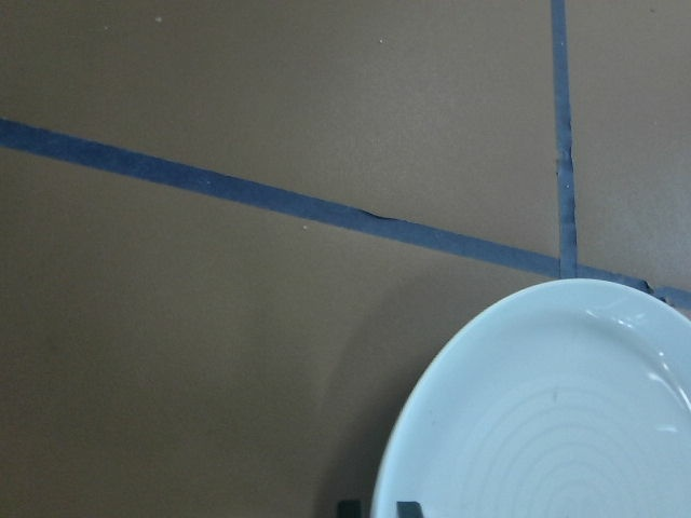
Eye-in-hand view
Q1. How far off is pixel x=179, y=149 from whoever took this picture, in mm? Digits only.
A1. 187

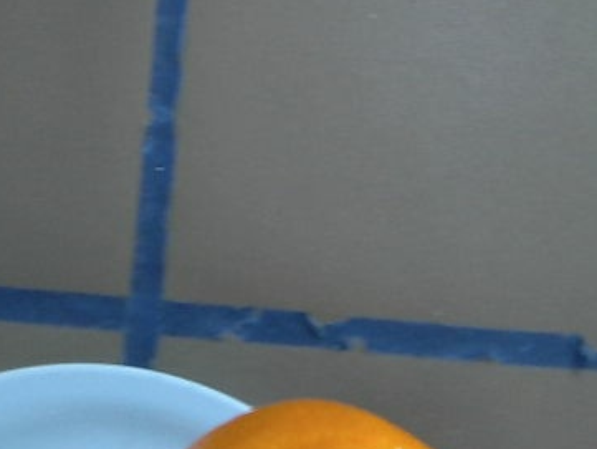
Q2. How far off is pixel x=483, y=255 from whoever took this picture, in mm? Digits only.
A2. 243

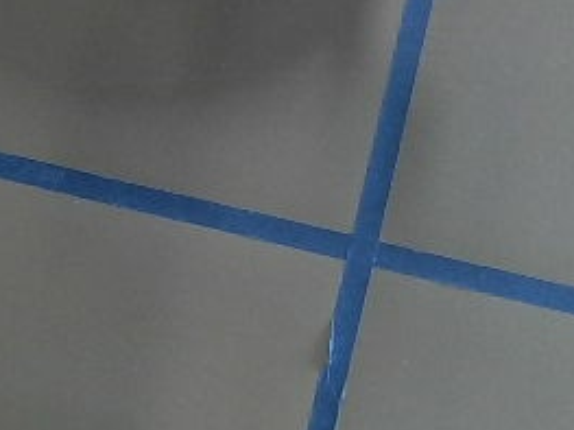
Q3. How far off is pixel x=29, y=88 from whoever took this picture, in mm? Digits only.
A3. 387

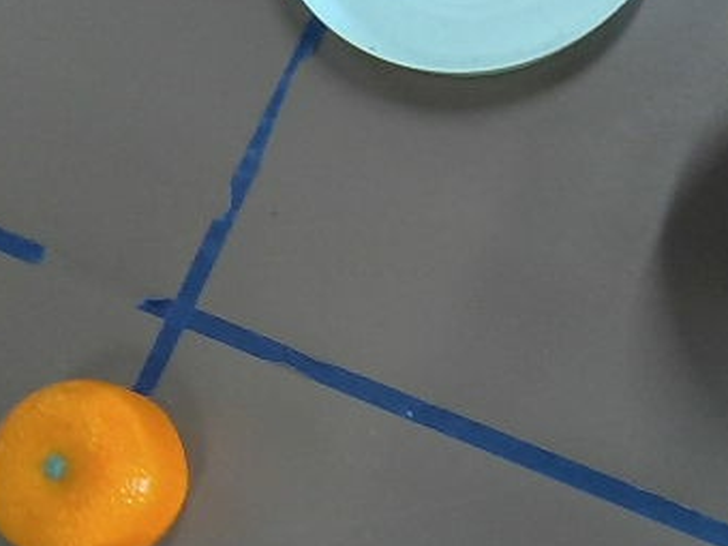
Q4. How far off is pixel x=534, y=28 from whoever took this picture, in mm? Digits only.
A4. 449

